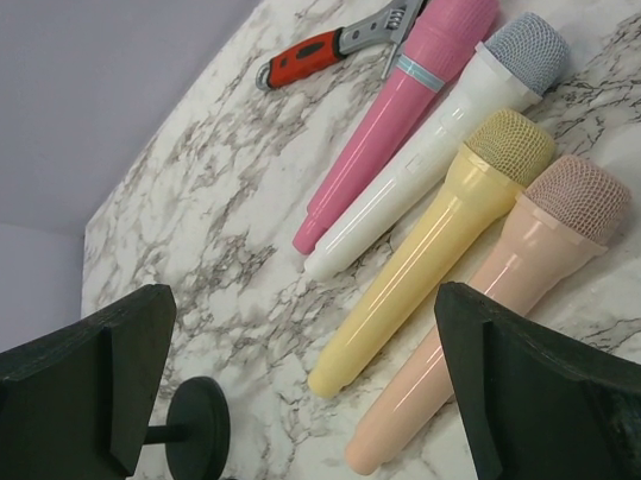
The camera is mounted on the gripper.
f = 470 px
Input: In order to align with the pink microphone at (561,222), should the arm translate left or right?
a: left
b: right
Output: b
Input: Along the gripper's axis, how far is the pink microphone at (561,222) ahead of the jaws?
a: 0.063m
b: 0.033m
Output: a
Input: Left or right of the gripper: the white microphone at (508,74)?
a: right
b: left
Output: a
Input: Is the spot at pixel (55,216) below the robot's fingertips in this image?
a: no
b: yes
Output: a
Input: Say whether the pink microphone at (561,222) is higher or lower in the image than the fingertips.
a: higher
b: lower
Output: a
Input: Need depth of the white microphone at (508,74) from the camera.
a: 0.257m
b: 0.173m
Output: a
